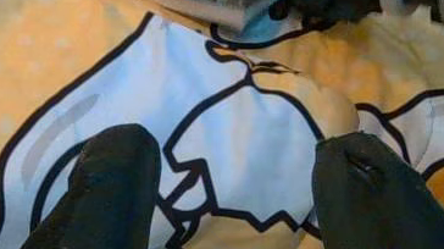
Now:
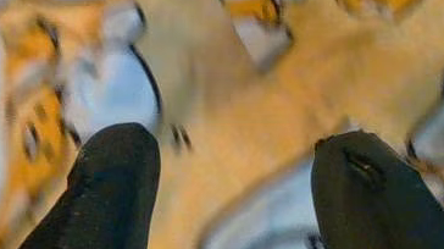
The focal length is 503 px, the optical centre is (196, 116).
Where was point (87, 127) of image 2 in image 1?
out of view
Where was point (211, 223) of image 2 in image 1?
[10, 143]
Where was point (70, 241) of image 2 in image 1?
on the gripper
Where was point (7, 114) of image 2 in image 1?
out of view
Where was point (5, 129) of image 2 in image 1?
out of view
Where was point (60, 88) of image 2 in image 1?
out of view
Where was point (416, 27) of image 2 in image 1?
out of view
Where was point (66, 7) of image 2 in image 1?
out of view
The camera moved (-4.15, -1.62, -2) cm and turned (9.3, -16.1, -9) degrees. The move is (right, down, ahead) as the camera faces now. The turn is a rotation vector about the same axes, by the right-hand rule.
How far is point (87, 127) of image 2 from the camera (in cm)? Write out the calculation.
Same point in image 1: out of view, so can't triangulate
Estimated depth ~ 35.4 cm
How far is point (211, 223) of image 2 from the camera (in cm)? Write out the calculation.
Same point in image 1: (10, 143)
Lens distortion: small
With the camera's turn undone = (10, 143) rotated by (-9.3, 16.1, 9) degrees = (149, 205)
Disparity in x = 149 - 211 = -62 px
Pixels from centre = 149 - 196 = -47 px
Depth = (focal length * move right - pixels from centre * move ahead) / disparity = (503 * (-4.15) - (-47) * (-2)) / (-62) = (-2087.45 - 94) / (-62) = -2181.45 / (-62) = 35.2 cm
